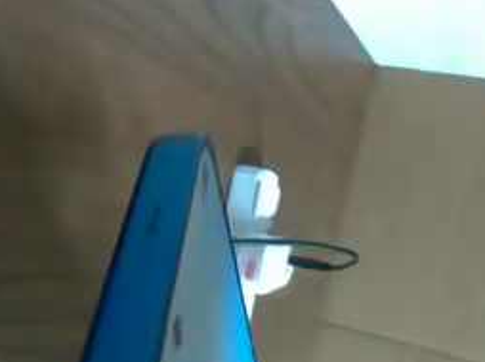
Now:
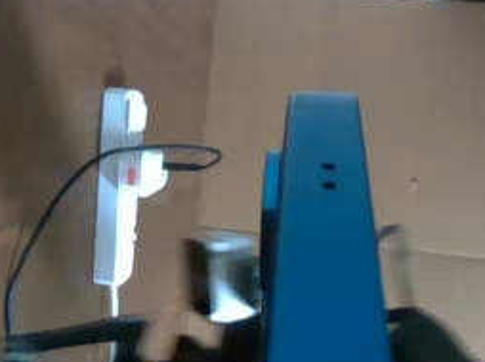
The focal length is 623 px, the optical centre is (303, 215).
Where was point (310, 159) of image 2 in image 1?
moved
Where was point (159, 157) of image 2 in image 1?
[285, 250]
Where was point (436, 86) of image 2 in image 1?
out of view
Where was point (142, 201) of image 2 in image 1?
[260, 297]
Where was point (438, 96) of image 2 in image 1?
out of view
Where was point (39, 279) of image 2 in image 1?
out of view
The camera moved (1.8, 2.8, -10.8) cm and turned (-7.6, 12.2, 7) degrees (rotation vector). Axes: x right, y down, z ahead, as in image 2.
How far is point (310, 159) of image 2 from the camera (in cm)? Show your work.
Match in image 1: it moved, so can't triangulate
Depth ≈ 10.0 cm
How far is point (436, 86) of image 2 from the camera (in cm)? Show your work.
Match in image 1: out of view, so can't triangulate
Depth ≈ 98.6 cm
